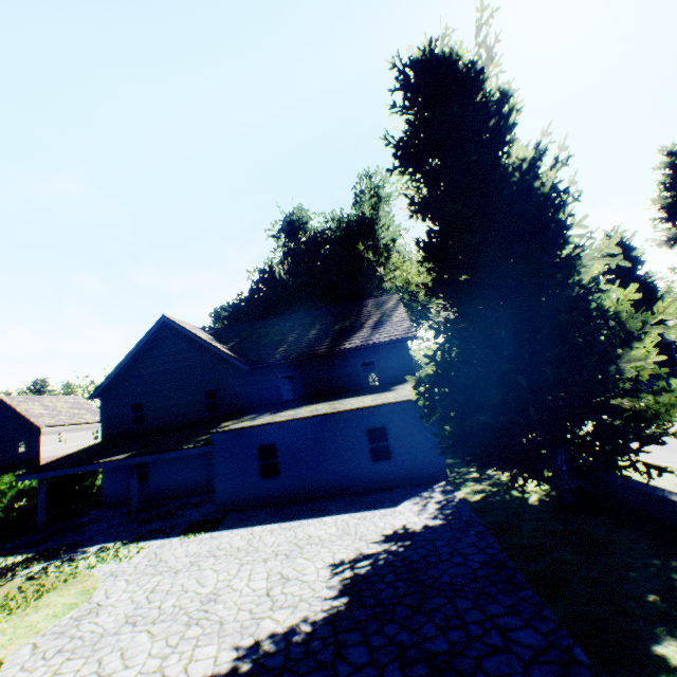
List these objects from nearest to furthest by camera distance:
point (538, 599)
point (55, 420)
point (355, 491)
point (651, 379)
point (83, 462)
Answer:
point (538, 599)
point (355, 491)
point (83, 462)
point (651, 379)
point (55, 420)

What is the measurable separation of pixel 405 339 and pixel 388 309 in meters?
4.53

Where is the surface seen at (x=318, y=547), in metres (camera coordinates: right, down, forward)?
(-0.54, 5.72, 9.27)

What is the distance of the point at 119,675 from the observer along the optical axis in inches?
217

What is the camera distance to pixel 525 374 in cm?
910

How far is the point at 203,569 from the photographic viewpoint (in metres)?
9.09

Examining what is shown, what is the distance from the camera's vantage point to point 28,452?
1519 inches

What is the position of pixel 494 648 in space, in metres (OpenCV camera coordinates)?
(2.19, 4.36, 4.75)

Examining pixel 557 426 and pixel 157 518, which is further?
pixel 157 518

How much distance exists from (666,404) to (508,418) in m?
3.20

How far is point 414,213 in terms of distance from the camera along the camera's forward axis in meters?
10.8

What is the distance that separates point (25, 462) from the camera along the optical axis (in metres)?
38.4

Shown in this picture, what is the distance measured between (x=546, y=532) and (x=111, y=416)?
78.9 ft

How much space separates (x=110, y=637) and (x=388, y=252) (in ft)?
104

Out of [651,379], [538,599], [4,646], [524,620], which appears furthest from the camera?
[651,379]

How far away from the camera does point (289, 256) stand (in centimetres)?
3984

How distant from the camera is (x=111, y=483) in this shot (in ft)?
69.3

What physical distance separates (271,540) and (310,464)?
462 cm

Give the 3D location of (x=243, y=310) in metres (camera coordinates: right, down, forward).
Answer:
(-10.62, -3.14, 37.97)

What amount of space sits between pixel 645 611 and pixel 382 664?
3.94 meters

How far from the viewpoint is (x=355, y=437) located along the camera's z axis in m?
14.9

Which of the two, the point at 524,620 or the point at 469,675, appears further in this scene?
the point at 524,620

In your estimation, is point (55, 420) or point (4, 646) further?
point (55, 420)
